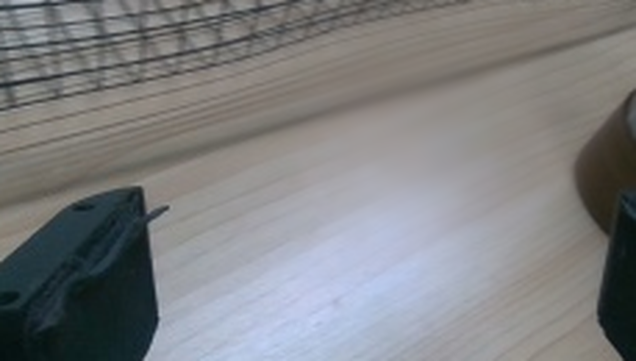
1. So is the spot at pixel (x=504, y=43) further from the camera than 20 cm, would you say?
yep
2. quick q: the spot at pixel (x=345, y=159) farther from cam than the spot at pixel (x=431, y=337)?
yep
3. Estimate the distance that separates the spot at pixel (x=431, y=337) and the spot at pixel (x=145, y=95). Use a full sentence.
The segment joining the spot at pixel (x=431, y=337) and the spot at pixel (x=145, y=95) has a length of 12.6 cm.
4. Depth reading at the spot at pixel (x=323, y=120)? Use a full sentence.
The spot at pixel (x=323, y=120) sits 22.5 cm from the camera.
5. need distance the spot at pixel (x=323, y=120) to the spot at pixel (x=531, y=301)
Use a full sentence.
The distance of the spot at pixel (x=323, y=120) from the spot at pixel (x=531, y=301) is about 9.7 cm.
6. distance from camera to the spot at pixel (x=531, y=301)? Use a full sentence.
Looking through the camera, the spot at pixel (x=531, y=301) is about 19.5 cm away.
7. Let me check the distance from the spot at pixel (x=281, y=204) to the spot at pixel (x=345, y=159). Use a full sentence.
As the crow flies, the spot at pixel (x=281, y=204) to the spot at pixel (x=345, y=159) is 3.2 cm.
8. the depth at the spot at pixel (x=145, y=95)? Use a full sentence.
The camera sees the spot at pixel (x=145, y=95) at a depth of 21.3 cm.
